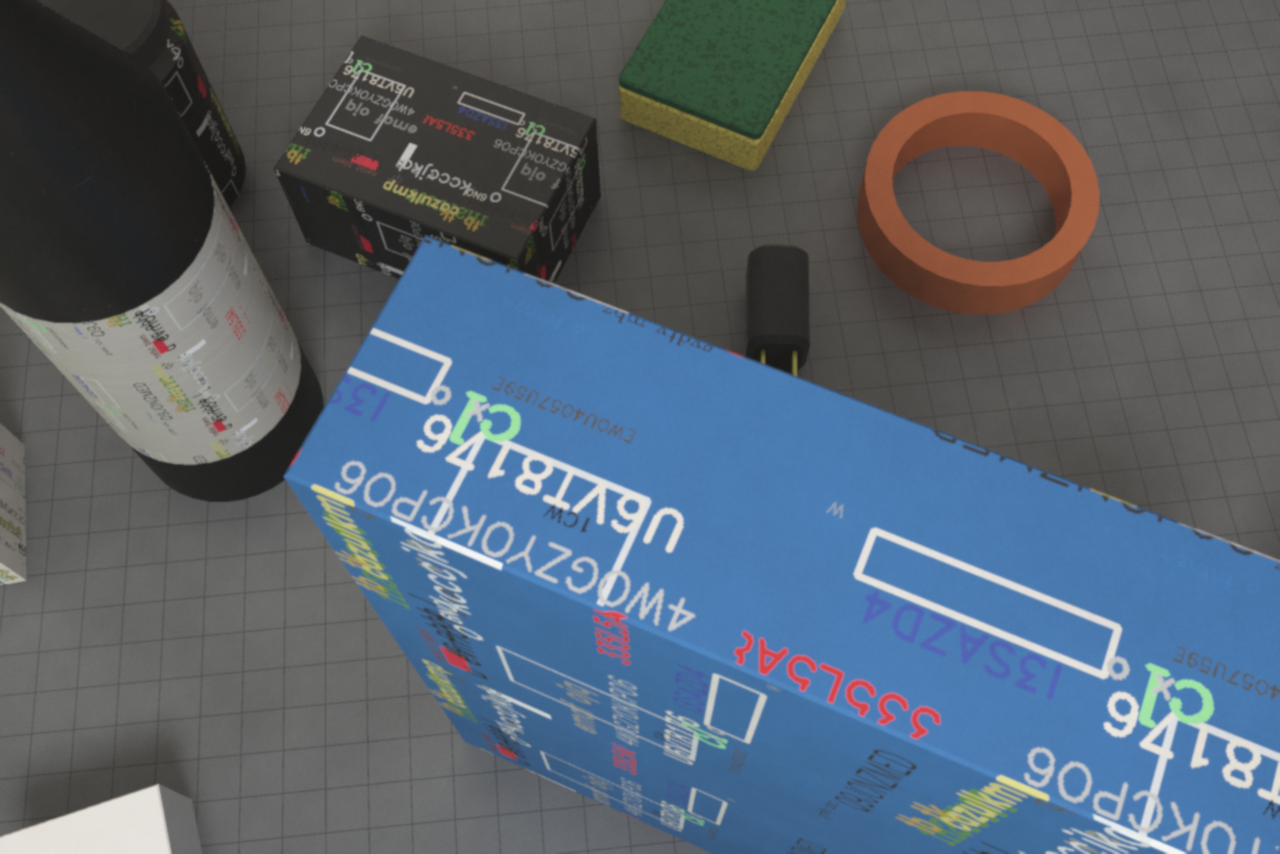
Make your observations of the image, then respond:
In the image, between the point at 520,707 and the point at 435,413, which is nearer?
the point at 435,413

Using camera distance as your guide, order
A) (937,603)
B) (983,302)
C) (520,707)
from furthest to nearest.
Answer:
(983,302), (520,707), (937,603)

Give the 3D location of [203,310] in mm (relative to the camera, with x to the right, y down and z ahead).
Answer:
(-139, -37, 417)

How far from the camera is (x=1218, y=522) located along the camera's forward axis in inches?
20.54

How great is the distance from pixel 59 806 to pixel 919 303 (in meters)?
0.392

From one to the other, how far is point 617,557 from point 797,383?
49 mm

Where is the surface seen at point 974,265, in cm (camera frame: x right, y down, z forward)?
(13.8, -6.7, 54.3)

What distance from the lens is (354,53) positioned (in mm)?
548

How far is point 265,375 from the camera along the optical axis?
47.3 centimetres

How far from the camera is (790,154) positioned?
0.595m

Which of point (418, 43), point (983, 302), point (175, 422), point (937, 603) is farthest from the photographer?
point (418, 43)

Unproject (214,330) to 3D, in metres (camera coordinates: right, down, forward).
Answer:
(-0.139, -0.031, 0.429)

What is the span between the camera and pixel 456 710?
16.72 inches

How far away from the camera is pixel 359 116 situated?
53.5cm

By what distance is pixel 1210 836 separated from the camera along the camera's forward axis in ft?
0.717

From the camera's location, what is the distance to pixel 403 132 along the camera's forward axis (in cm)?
53.2

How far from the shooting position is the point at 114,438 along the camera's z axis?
0.540 meters

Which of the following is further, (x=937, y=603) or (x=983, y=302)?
(x=983, y=302)

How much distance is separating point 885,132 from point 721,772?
33.7 centimetres

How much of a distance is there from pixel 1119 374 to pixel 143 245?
0.385 m

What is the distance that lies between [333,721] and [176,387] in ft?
0.461

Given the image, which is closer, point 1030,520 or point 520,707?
point 1030,520

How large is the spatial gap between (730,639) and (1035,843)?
0.076m
